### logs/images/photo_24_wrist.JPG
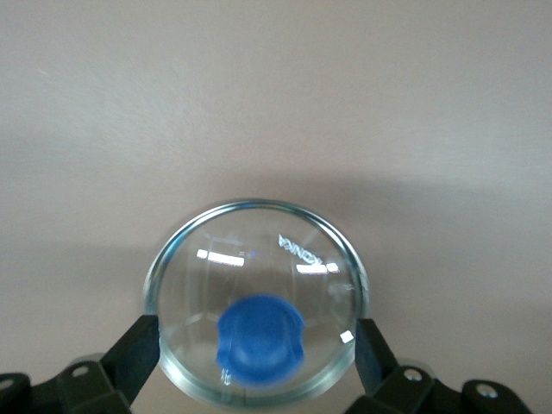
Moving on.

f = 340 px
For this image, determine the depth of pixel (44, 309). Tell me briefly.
I'd say 25.1 cm.

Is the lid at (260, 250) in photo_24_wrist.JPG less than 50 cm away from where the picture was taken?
yep

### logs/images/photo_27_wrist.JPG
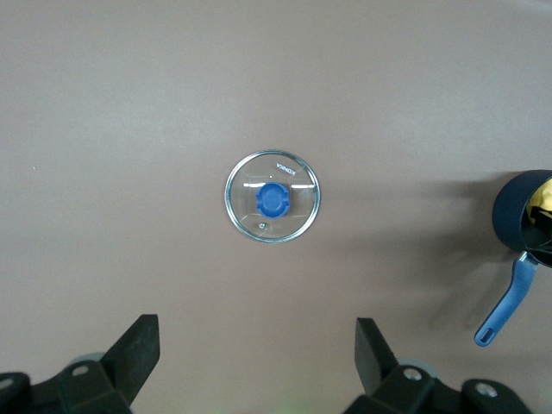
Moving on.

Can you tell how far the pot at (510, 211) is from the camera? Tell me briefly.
58.4 cm.

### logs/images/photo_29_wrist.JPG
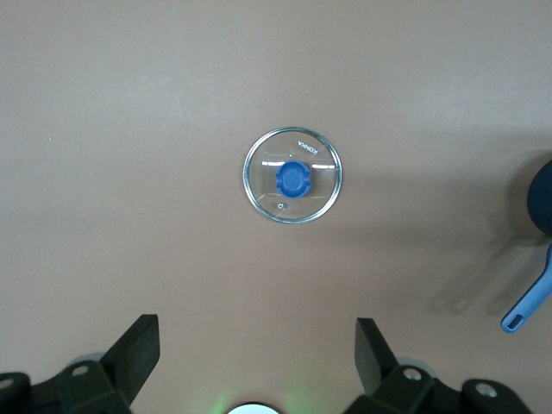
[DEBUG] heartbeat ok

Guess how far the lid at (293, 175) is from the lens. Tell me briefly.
It's 53.8 cm away.

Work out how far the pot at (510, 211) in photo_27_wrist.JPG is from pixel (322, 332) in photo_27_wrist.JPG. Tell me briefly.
That's roughly 41.0 cm.

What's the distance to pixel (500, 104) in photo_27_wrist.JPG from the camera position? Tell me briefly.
About 60.2 cm from the camera.

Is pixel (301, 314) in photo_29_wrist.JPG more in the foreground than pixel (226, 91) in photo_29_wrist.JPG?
nope

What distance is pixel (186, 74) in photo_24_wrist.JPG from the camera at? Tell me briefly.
Approximately 23.5 cm.

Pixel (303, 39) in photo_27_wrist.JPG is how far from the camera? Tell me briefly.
Somewhere near 57.8 cm.

